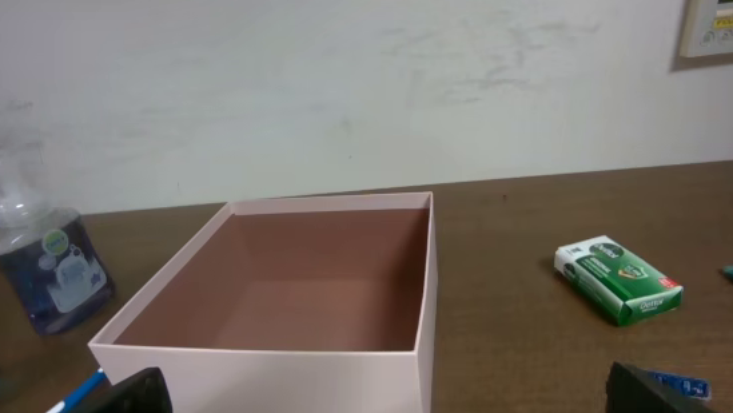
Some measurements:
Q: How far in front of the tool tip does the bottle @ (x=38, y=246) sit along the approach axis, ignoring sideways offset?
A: 27.7 centimeters
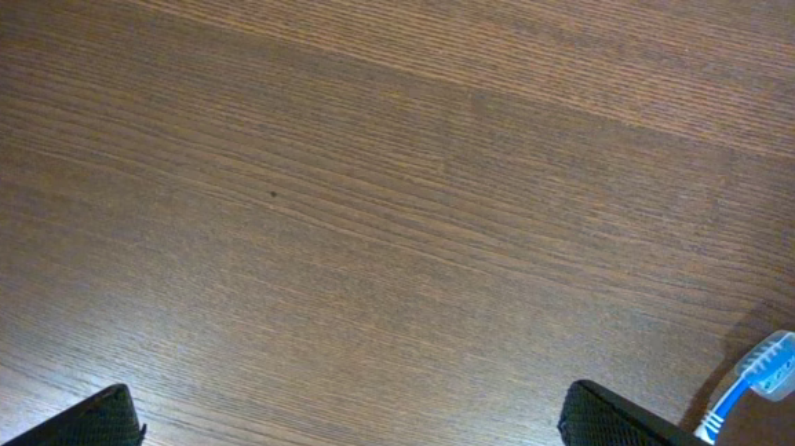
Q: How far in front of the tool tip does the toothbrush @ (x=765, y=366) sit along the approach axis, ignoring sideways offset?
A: 12.5 centimeters
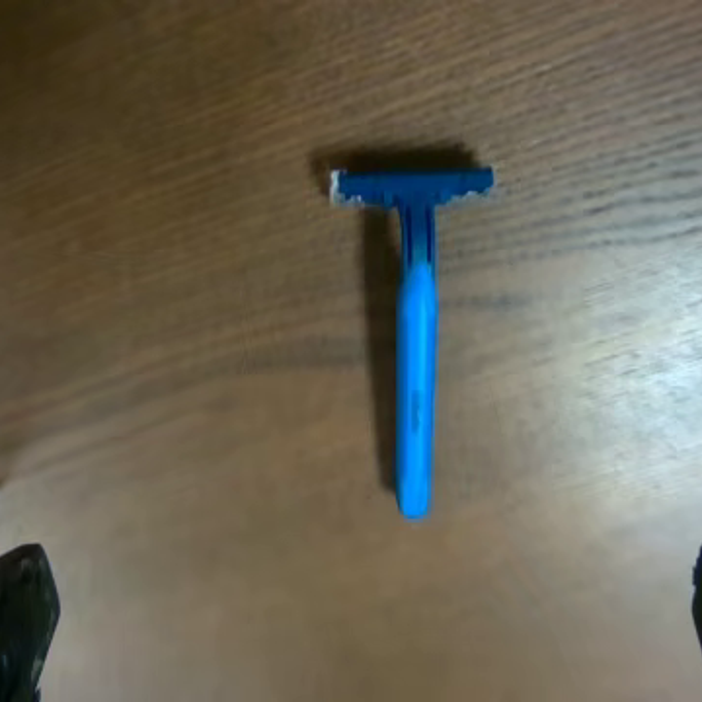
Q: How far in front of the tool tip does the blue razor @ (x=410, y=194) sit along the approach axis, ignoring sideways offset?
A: 9.7 centimeters
